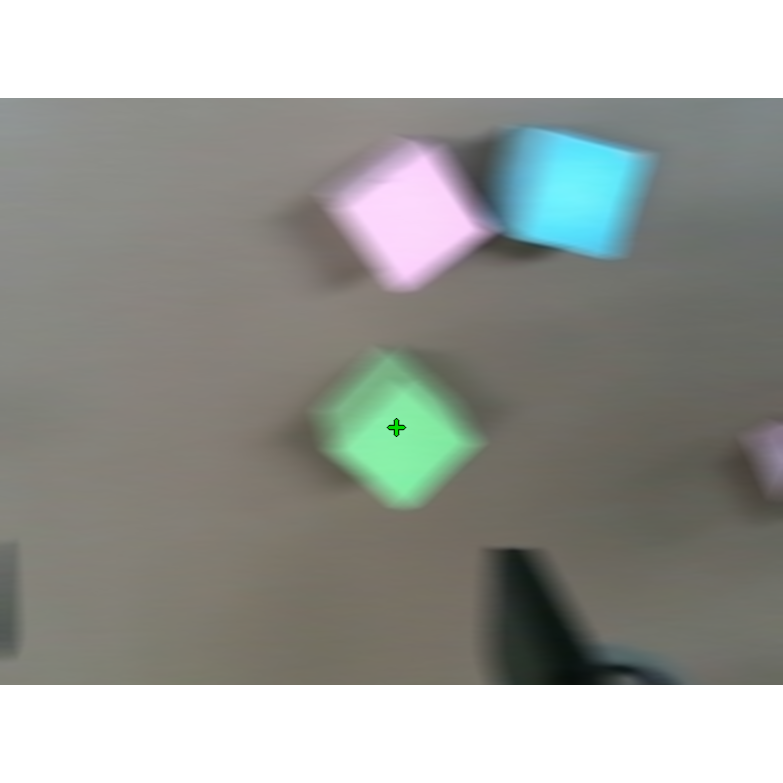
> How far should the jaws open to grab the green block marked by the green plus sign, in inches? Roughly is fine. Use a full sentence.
A grasp on the green block marked by the green plus sign requires a jaw opening of about 3 inches.
